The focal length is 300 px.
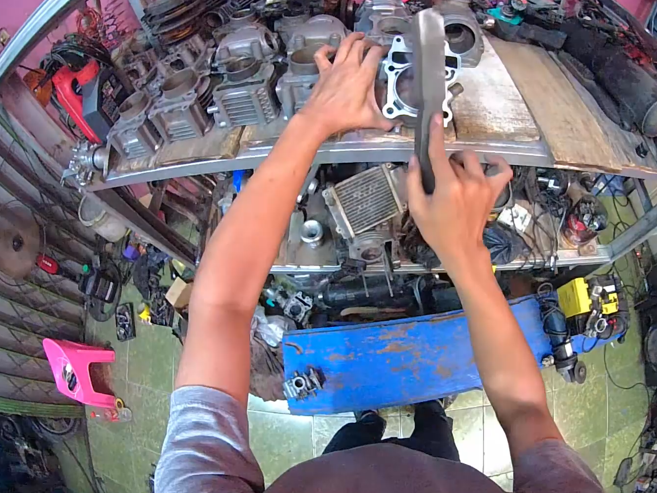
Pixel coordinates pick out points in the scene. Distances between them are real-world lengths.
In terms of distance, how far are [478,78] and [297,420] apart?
138.7cm

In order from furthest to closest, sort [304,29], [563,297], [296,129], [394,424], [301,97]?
[394,424] > [563,297] > [304,29] > [301,97] > [296,129]

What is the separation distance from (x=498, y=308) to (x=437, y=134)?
0.203 m

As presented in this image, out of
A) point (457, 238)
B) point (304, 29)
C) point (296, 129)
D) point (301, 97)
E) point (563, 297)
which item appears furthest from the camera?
point (563, 297)

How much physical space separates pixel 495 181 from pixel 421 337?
686 mm

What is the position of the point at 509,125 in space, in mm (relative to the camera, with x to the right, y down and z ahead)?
(284, -195, 394)

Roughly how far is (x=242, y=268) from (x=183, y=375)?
0.124 metres

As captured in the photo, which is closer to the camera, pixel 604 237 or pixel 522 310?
pixel 522 310

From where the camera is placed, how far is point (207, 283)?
28.4 centimetres

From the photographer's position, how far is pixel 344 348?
88.7 cm

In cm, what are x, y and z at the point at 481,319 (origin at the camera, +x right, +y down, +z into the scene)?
(16.9, 8.3, 30.2)

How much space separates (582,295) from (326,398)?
85.2 centimetres

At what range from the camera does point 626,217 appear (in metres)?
1.248

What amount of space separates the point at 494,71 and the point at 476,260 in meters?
0.434

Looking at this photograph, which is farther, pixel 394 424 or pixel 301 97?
pixel 394 424

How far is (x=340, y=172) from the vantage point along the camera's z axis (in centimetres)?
102.5

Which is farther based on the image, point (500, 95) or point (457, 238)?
point (500, 95)

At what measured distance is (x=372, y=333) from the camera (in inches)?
35.29

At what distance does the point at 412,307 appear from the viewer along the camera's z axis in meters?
1.233

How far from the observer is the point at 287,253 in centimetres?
99.3

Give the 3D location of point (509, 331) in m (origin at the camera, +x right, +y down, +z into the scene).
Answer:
(0.202, 0.098, 0.290)

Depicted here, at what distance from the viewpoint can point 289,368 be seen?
0.895 metres

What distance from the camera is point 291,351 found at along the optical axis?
91.3 cm
